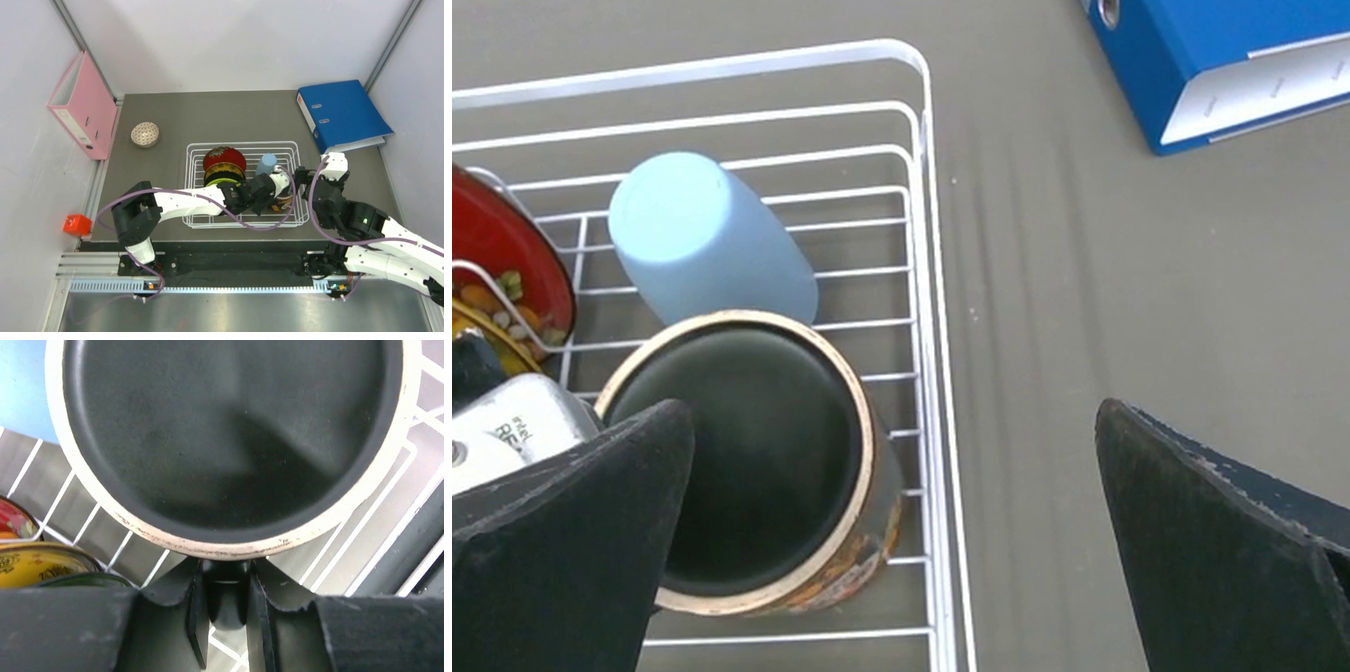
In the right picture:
(1) The dark mug at pixel (757,484) is how far from the camera? I need it in centimeters. Tell me briefly.
Solution: Maybe 23.4 cm.
(2) I'd like the distance from the camera to pixel (963,399). I need it in centimeters. Answer in a sentence.
Solution: I'd estimate 36.2 cm.
(3) Say which is nearer to the lens: pixel (1118,668) or pixel (688,555). Tell me briefly.
Solution: Looks like pixel (688,555).
(4) the depth at pixel (496,623)? I need it in centimeters. Tell me briefly.
Solution: Somewhere near 8.0 cm.
(5) From where this photo was taken, how far away is pixel (799,422)? I need it in centimeters. Tell me briefly.
Solution: Close to 23.7 cm.
(6) Let me know the depth of pixel (1338,288). I need it in centimeters. Answer in a sentence.
Solution: It's roughly 36.2 cm from the lens.
